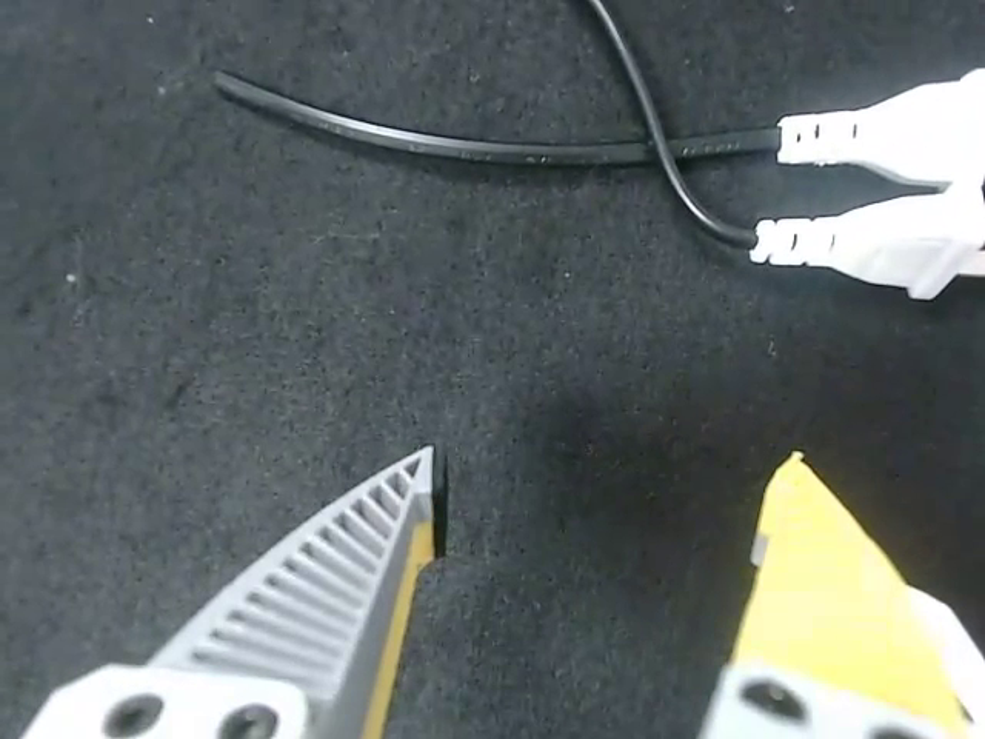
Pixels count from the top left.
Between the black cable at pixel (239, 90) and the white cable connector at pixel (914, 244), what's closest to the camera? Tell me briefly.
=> the white cable connector
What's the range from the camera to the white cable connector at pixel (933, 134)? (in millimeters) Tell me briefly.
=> Roughly 139 mm.
